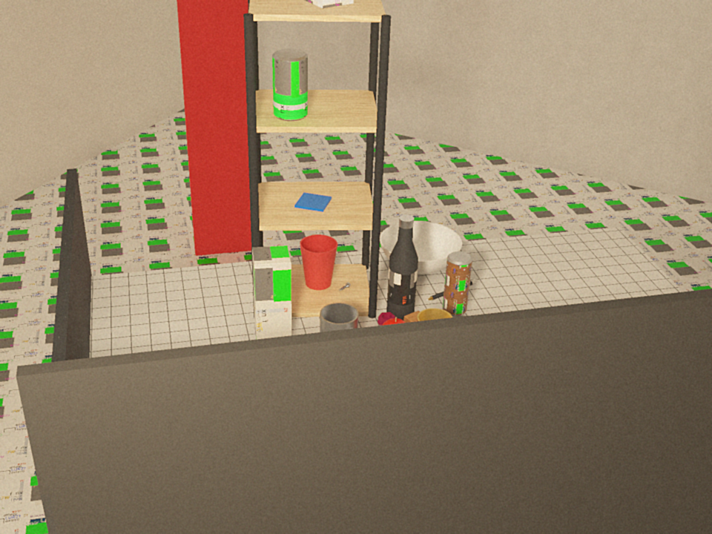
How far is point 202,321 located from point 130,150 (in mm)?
3191

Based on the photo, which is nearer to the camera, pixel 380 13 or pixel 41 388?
pixel 41 388

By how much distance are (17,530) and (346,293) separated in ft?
4.377

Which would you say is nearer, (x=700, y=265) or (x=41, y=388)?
(x=41, y=388)

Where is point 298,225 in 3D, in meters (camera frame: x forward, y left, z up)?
(1.812, 0.114, 0.082)

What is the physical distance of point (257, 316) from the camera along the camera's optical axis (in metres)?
1.786

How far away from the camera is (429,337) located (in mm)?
1136

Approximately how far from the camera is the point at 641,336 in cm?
121.9

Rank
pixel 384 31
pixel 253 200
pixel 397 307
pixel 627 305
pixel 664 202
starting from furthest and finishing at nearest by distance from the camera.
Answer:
pixel 664 202 → pixel 397 307 → pixel 253 200 → pixel 384 31 → pixel 627 305

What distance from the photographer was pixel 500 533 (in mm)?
1361

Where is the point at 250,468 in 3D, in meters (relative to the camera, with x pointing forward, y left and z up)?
(1.179, 0.137, -0.260)

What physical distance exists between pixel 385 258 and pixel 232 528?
3.338ft

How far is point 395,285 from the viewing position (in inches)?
74.13

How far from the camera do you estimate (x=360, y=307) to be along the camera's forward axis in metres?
1.945

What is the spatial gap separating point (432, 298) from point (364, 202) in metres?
0.266

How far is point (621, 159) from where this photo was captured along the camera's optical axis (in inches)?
182.99

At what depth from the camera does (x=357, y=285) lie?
2.018 m
